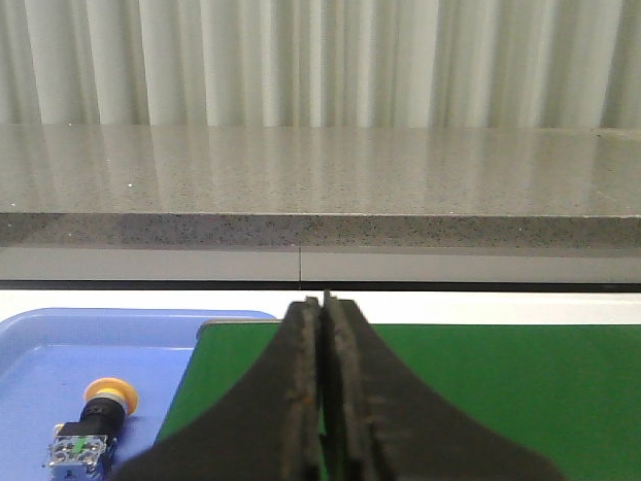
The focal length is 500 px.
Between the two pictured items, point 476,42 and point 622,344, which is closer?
point 622,344

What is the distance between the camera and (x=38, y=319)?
1.576ft

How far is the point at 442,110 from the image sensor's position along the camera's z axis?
108.0 cm

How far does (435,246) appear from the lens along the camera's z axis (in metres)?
0.580

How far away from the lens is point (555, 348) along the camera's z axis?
1.197 ft

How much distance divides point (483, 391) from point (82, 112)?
1.094 m

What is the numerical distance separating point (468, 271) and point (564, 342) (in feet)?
0.760

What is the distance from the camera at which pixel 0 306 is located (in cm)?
56.8

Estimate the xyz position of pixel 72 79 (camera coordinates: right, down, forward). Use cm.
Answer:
(-54.0, -35.1, 109.5)

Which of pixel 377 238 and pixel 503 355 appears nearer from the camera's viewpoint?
pixel 503 355

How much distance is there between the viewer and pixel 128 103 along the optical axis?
1111 millimetres

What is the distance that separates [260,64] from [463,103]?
44.0 centimetres

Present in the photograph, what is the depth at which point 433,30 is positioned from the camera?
39.36 inches

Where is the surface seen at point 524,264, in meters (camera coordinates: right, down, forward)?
(0.238, 0.027, 0.595)

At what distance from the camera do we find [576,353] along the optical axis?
358mm

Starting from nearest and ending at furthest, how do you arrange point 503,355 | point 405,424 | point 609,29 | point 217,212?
point 405,424
point 503,355
point 217,212
point 609,29

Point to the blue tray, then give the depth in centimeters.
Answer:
[30,365], 46.0 centimeters

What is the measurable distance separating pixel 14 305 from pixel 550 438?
0.548 m
